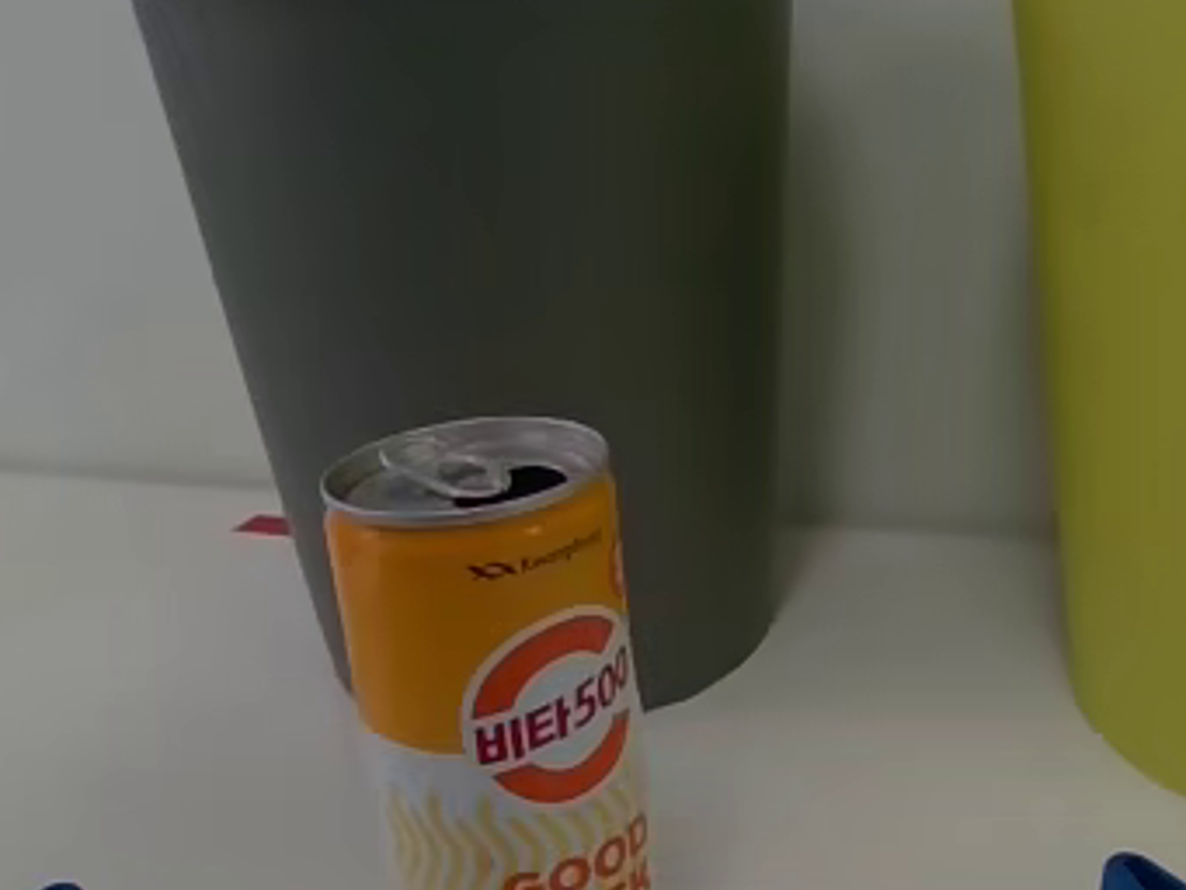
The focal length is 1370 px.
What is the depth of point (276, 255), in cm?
37.6
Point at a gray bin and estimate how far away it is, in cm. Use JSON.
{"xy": [565, 168], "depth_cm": 35.4}
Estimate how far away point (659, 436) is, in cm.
39.8
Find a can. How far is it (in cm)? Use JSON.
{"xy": [481, 606], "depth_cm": 22.7}
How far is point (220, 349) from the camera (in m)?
0.656
